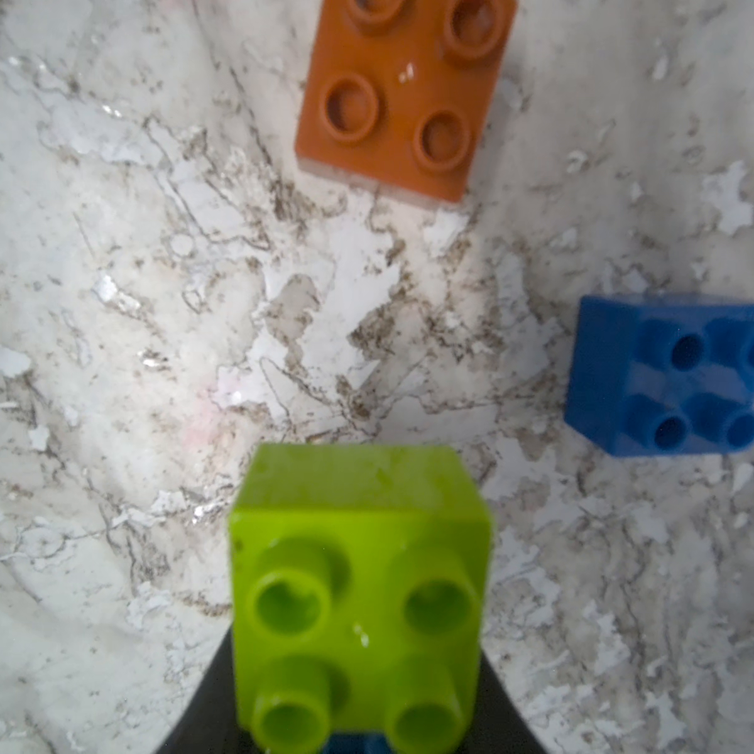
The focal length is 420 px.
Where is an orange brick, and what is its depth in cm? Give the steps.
Location: (403, 98)
Opposite edges: (310, 63), (489, 104)
Size in pixels = √((489 − 310)² + (104 − 63)²) = 184 px
Physical size ≈ 3.1 cm
Depth = focal length × physical size / size in pixels = 420 × 3.1 / 184 = 7.1 cm
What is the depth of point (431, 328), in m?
0.103
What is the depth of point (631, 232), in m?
0.100
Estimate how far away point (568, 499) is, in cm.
11.9
